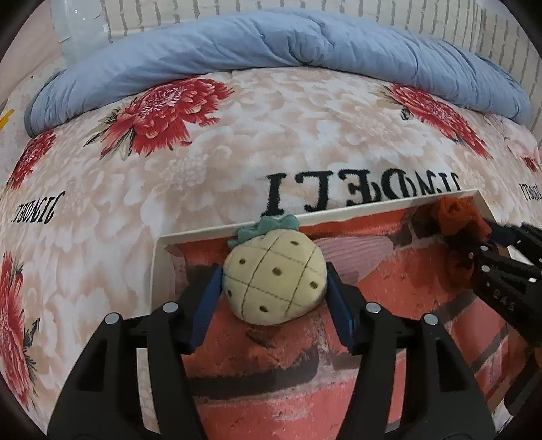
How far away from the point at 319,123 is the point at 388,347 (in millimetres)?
260

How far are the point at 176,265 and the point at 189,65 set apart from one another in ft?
1.409

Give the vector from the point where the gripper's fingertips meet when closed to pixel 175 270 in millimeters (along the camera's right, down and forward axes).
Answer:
(-70, 6, 9)

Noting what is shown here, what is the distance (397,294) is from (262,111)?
27.2 centimetres

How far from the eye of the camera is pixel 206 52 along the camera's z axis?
1.078 ft

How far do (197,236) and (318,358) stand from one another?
0.378 feet

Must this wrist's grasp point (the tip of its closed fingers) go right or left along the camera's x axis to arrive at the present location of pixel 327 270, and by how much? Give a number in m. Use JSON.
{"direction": "right", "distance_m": 0.031}

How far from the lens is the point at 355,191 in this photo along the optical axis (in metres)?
0.190

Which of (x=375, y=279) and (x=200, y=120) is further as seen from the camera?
(x=200, y=120)

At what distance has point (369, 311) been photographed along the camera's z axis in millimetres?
71

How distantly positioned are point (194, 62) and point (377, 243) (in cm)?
47.2

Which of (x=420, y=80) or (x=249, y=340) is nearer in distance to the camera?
(x=249, y=340)

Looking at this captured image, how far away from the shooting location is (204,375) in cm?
10.4

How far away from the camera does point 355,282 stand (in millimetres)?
130

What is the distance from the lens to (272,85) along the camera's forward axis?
321 mm

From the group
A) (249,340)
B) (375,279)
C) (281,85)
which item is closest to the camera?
(249,340)

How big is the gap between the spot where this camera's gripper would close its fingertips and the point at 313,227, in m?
0.041

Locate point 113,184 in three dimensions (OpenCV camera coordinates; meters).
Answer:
(-0.190, -0.037, 0.199)

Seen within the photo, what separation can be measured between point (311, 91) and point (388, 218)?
0.866 ft

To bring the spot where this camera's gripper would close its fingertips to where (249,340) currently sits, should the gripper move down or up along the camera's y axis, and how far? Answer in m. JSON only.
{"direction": "down", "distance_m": 0.047}

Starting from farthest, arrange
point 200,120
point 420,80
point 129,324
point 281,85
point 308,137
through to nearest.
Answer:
point 420,80, point 281,85, point 200,120, point 308,137, point 129,324

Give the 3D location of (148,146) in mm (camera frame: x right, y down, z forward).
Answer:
(-164, -93, 236)

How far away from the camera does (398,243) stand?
155mm

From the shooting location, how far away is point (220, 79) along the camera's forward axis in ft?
1.166

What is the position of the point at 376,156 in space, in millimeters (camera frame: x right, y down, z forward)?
(123, -69, 216)

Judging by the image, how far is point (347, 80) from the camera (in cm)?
35.6
